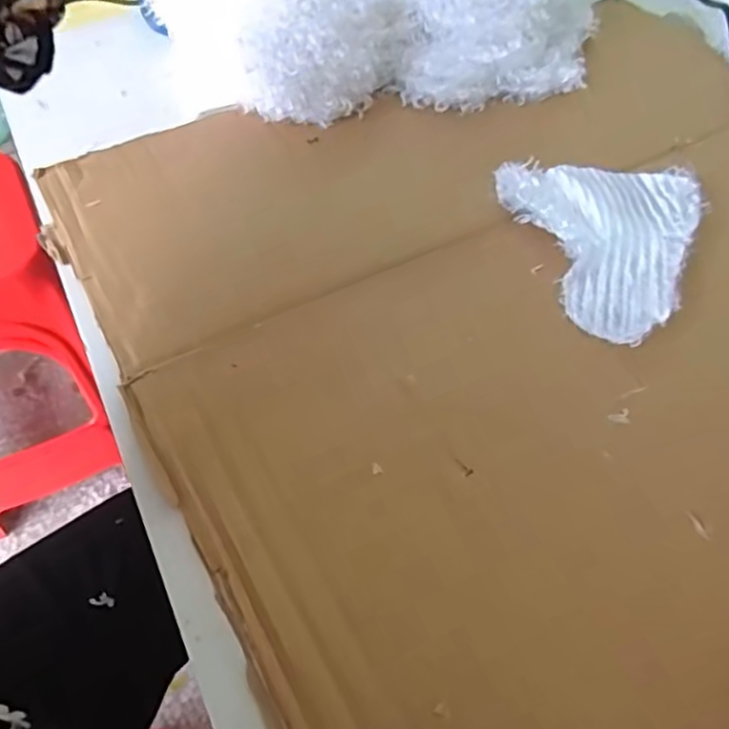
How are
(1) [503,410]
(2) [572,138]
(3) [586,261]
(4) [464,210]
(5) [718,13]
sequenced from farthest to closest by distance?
(5) [718,13] > (2) [572,138] > (4) [464,210] > (3) [586,261] > (1) [503,410]

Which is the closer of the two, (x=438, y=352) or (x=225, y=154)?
(x=438, y=352)

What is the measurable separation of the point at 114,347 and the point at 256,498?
4.62 inches

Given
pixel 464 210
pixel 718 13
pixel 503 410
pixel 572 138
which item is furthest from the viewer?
pixel 718 13

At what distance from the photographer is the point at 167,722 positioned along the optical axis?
930 mm

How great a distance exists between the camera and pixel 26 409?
4.133ft

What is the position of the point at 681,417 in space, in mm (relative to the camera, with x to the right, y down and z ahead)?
(152, 25, 317)

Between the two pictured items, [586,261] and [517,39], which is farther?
[517,39]

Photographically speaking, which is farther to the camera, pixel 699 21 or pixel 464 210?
pixel 699 21

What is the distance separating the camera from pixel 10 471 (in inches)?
39.22

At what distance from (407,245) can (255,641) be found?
0.235 meters

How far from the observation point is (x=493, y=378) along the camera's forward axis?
12.89 inches

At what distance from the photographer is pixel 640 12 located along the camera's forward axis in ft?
1.918

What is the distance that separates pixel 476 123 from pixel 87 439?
0.815m

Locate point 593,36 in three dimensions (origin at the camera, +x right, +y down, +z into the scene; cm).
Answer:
(18.4, -26.4, 53.2)

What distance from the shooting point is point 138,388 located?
0.320 m

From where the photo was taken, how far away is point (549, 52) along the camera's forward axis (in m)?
0.488

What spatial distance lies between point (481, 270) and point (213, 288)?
6.01 inches

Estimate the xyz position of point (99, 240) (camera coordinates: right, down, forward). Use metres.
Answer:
(-0.158, -0.074, 0.386)

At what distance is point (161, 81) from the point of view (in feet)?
1.635

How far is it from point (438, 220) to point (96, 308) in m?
0.206

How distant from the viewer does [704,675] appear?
250 millimetres

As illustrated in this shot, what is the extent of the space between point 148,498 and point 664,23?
570mm
